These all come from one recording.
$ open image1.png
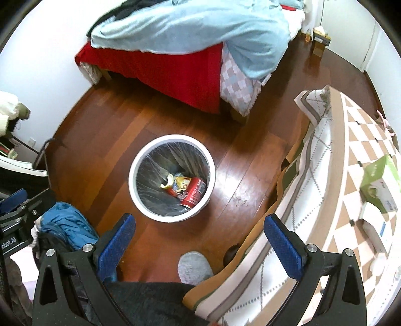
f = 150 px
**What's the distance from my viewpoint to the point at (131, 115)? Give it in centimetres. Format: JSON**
{"value_cm": 86.4}

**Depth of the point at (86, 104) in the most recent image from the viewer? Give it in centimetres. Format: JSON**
{"value_cm": 104.6}

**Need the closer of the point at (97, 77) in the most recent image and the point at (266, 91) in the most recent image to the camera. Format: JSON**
{"value": "point at (266, 91) in the most recent image"}

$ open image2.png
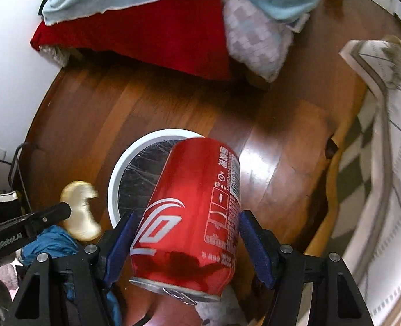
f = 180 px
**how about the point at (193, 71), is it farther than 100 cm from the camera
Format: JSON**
{"value": false}

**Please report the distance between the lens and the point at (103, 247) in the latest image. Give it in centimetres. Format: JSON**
{"value_cm": 7.1}

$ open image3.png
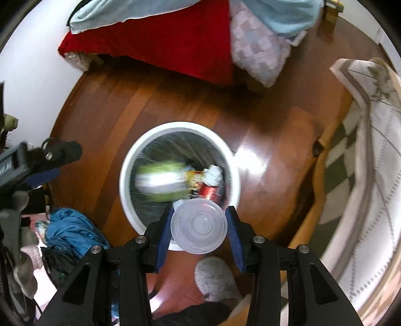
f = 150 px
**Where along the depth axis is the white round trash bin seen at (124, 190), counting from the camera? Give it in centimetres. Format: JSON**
{"value_cm": 29.9}

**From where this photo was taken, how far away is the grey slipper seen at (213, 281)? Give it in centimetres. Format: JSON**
{"value_cm": 39.1}

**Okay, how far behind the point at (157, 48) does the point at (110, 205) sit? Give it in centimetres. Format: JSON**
{"value_cm": 20.2}

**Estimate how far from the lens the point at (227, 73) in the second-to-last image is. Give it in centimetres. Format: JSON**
{"value_cm": 45.1}

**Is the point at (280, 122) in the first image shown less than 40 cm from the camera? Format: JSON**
{"value": false}

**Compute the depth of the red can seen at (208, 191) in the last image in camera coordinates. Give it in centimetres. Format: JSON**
{"value_cm": 37.0}

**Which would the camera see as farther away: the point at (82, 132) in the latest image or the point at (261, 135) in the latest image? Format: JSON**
{"value": "point at (82, 132) in the latest image"}

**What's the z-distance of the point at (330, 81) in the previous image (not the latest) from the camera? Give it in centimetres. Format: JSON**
{"value_cm": 50.0}

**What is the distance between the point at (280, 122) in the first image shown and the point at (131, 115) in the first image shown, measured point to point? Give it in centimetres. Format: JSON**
{"value_cm": 87.0}

